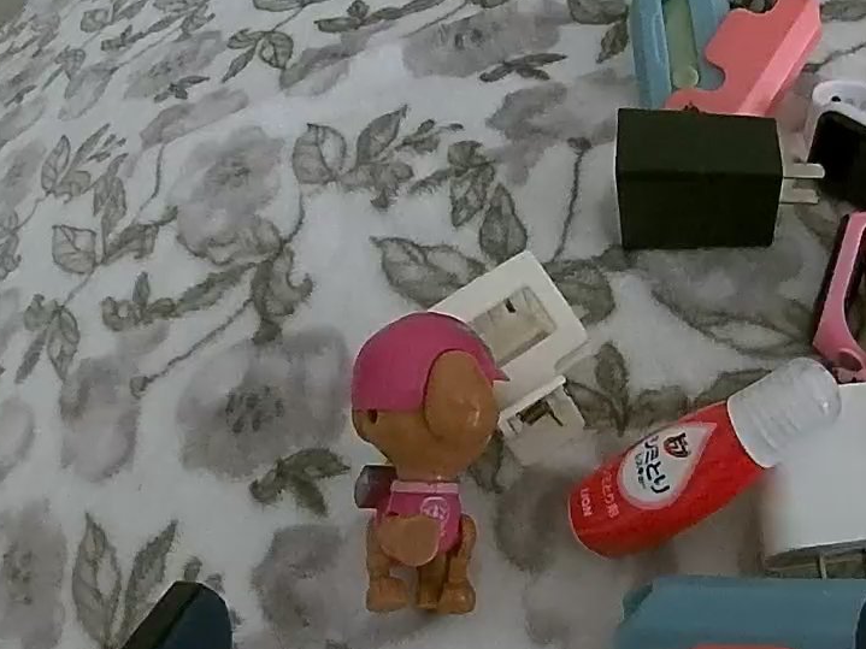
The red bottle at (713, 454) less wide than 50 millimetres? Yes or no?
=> yes
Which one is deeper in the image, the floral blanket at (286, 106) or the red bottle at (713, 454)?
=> The floral blanket, it's more distant.
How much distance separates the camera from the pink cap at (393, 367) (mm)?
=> I'd estimate 175 millimetres.
